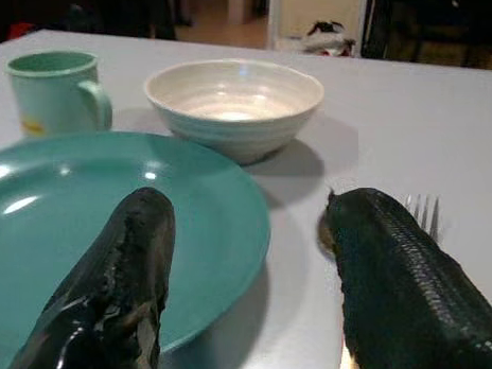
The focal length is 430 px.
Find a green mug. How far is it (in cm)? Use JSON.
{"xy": [60, 98], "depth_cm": 35.6}
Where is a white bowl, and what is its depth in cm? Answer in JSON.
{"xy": [242, 108], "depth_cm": 42.2}
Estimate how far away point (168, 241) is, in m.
0.09
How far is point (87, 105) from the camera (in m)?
0.38
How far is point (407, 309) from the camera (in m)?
0.06
